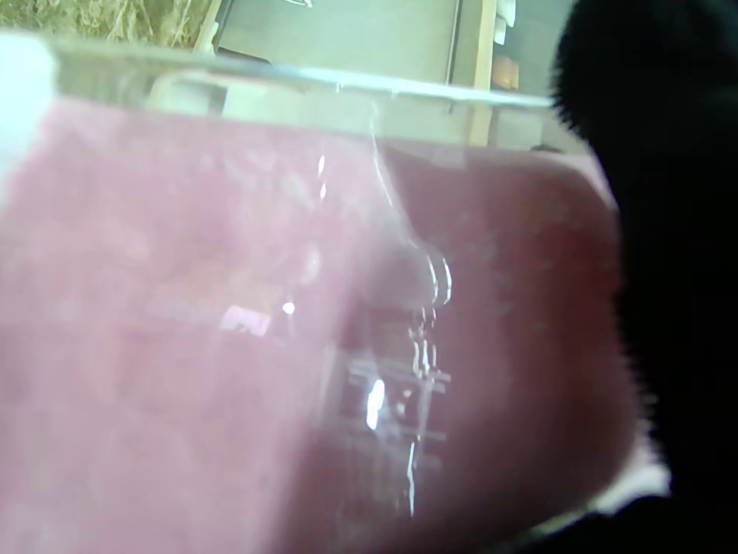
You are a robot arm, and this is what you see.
[request] Quick one: depth of the spot at column 98, row 24, in centimeters?
[reply] 31.5 centimetres.
[request] How far apart, point to point, are the spot at column 233, row 36 and the spot at column 93, row 35, in centimeters?
[reply] 45.6 centimetres.
[request] What depth would a depth sensor at the camera report for the spot at column 523, row 66, in centimeters?
[reply] 75.2 centimetres.
[request] Farther one, the spot at column 93, row 35 or the spot at column 543, row 34?
[reply] The spot at column 543, row 34.
